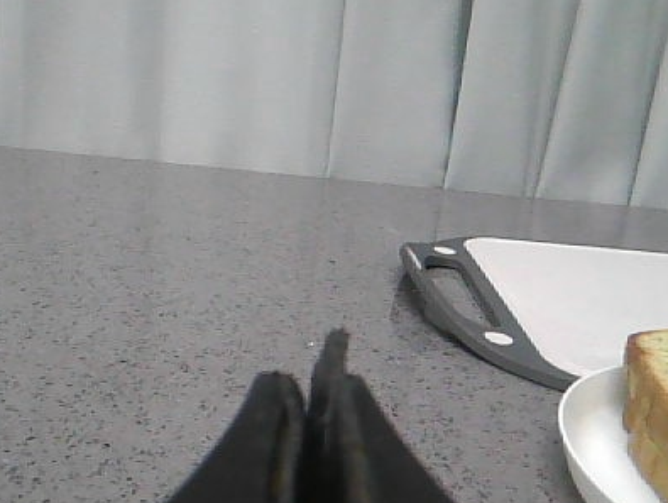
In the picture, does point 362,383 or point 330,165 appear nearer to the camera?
point 362,383

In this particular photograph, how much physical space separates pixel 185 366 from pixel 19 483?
0.108 meters

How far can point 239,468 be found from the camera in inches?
3.62

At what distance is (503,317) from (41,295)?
254 mm

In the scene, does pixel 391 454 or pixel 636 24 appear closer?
pixel 391 454

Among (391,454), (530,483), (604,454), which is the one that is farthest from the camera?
(604,454)

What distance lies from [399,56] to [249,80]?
0.139m

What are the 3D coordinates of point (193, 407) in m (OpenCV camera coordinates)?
(-0.059, 0.065, 0.348)

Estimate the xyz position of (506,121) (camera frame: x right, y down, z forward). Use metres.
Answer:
(0.162, -0.123, 0.784)

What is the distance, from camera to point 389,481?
0.293 ft

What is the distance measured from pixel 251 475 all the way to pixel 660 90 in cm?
79.1

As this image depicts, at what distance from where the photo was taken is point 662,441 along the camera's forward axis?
310 millimetres

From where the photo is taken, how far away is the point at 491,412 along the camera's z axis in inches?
14.71

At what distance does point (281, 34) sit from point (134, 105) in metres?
0.151

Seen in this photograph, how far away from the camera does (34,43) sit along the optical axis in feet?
2.410

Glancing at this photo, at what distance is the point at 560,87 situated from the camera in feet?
2.554

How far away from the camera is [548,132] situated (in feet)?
2.608

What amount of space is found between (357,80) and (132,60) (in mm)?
205

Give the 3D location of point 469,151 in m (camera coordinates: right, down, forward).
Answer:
(0.129, -0.095, 0.791)

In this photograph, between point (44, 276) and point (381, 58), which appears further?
point (381, 58)

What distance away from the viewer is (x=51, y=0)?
72.3 cm

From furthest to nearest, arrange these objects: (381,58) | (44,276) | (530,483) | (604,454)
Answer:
1. (381,58)
2. (44,276)
3. (604,454)
4. (530,483)

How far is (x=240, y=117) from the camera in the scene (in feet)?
2.525
